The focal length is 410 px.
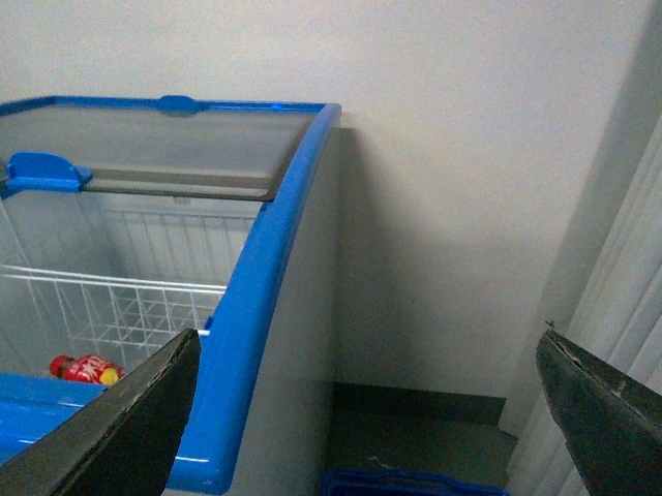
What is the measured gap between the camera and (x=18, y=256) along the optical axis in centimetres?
64.9

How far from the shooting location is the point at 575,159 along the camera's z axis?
68.2 cm

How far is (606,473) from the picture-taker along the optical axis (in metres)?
0.08

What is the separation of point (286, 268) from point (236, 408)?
136 millimetres

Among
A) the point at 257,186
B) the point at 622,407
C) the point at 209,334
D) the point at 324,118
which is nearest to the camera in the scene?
the point at 622,407

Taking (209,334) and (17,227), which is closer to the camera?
(209,334)

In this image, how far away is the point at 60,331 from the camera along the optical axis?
0.70 meters

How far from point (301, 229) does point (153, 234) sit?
49.1 cm

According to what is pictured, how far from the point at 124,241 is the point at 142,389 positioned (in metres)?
0.81

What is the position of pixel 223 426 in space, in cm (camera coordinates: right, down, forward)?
(-5.5, 8.9, 21.0)

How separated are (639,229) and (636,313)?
10.9 cm

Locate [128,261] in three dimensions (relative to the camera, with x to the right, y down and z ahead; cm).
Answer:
(-40.6, 1.8, 82.3)

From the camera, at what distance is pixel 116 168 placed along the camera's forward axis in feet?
1.60

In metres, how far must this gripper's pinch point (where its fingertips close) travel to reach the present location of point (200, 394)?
0.16

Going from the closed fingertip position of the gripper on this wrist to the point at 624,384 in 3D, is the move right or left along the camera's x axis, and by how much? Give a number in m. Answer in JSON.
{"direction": "right", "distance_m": 0.048}

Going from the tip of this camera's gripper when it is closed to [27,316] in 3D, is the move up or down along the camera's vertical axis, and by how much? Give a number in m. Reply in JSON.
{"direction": "down", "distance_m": 0.079}

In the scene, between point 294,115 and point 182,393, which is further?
point 294,115

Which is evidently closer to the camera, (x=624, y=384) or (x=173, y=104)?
(x=624, y=384)

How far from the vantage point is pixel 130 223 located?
0.78 metres

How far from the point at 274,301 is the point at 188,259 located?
0.56 meters

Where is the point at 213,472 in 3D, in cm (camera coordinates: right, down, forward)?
(-5.6, 10.5, 19.6)

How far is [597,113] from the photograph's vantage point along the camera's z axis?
0.64m

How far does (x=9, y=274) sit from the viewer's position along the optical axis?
24.36 inches

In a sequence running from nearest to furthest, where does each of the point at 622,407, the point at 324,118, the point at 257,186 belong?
the point at 622,407 < the point at 257,186 < the point at 324,118

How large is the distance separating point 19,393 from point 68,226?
595 millimetres

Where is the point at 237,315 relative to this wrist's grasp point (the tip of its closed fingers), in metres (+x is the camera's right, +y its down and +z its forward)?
(-0.071, 0.020, 0.175)

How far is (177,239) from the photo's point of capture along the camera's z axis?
78.6cm
